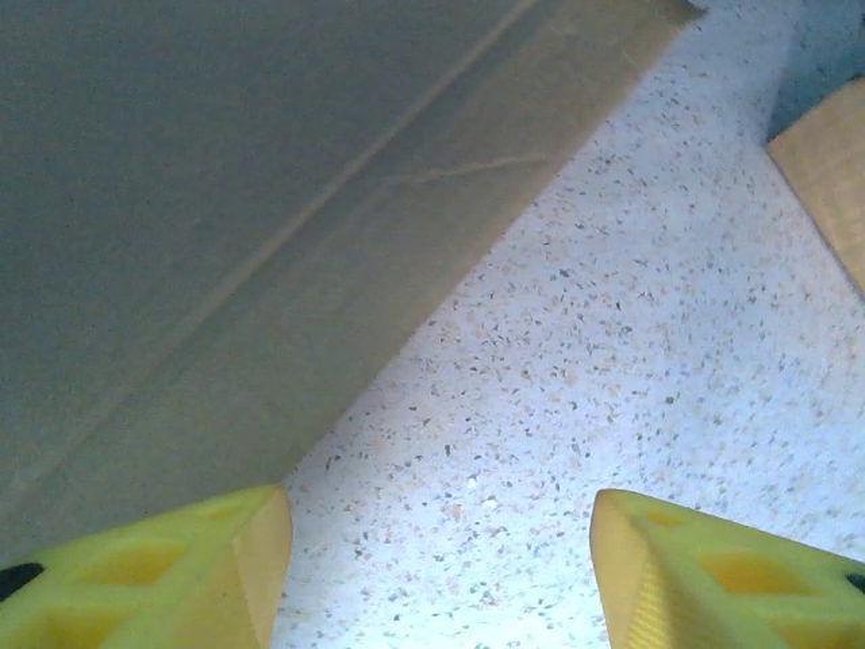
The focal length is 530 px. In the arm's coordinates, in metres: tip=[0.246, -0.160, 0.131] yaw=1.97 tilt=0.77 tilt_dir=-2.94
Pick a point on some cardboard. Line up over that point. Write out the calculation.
Cardboard: at (818, 152)
Going straight down, the gripper lands at: (385, 494)
Offset right in the picture ≈ 0.211 m
Offset up in the picture ≈ 0.163 m
Picture right, in the arm's axes = (cos(yaw), sin(yaw)) = (cos(1.97), sin(1.97)) = (-0.389, 0.921)
Picture up, in the arm's axes = (-sin(yaw), cos(yaw)) = (-0.921, -0.389)
Move = offset right · picture right + offset up · picture up = 0.211 · (-0.389, 0.921) + 0.163 · (-0.921, -0.389) = (-0.232, 0.131) m
New position = tip + move = (0.246, -0.160) + (-0.232, 0.131) = (0.014, -0.029) m
Length of the move = √((-0.232)² + 0.131²) = 0.266 m
Lined up already (within 0.02 m)? 0.266 ≥ 0.02, so no
